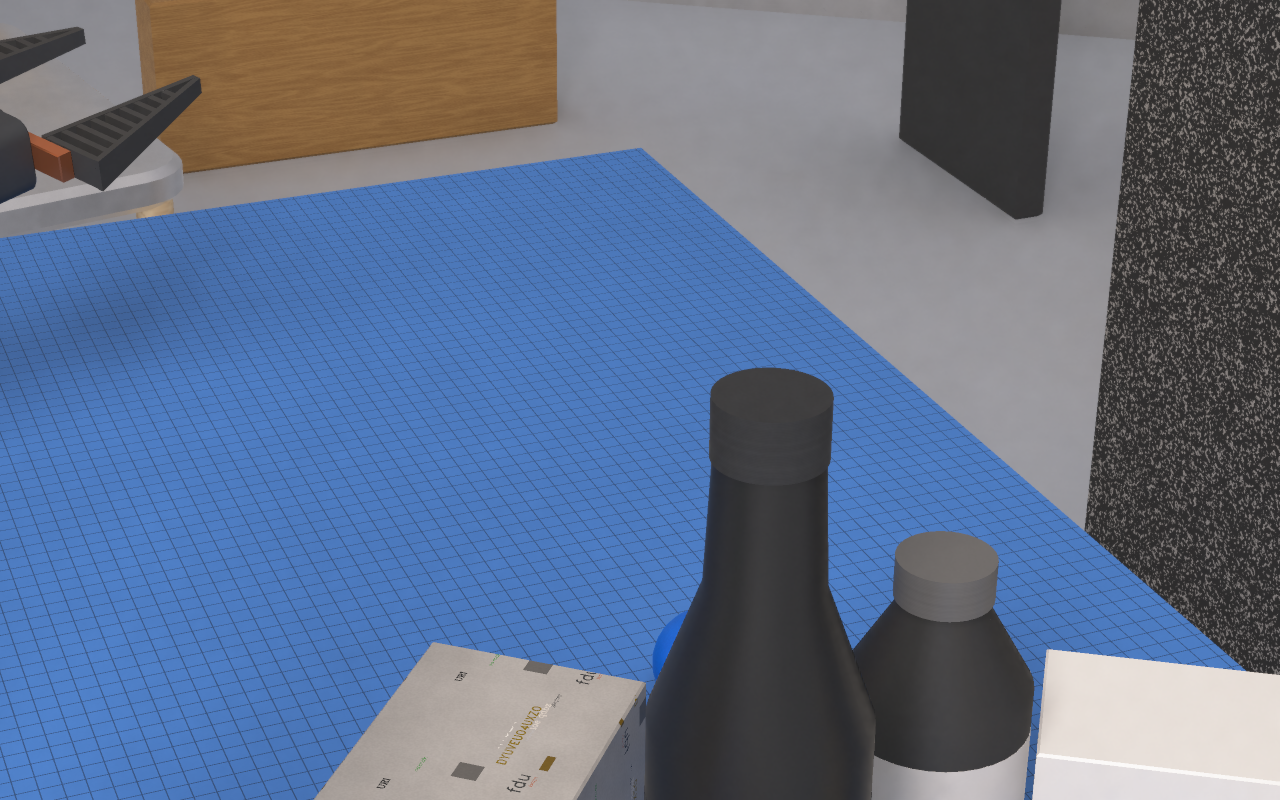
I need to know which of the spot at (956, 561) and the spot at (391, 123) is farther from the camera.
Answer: the spot at (391, 123)
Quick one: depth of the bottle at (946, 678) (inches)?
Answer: 27.6 inches
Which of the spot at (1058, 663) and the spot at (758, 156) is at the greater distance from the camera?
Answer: the spot at (758, 156)
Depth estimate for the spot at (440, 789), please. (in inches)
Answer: 28.4 inches
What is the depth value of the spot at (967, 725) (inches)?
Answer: 27.6 inches
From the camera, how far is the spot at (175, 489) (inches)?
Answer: 40.3 inches
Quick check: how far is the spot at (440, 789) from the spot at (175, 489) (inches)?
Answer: 13.5 inches
